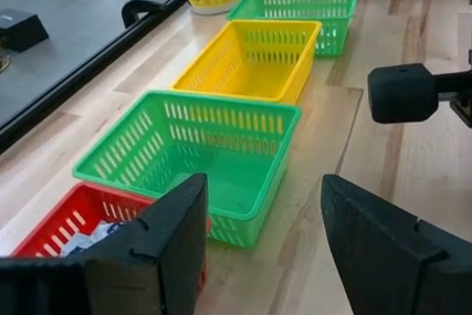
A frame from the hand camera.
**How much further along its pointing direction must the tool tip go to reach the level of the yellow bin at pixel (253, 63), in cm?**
35.0

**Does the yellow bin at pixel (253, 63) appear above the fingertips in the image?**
Yes

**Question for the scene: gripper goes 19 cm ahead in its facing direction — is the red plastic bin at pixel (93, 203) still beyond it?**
No

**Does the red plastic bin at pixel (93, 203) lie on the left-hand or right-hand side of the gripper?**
left

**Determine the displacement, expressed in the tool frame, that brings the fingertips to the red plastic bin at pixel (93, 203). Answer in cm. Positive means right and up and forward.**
-11.3, -8.8, 13.0

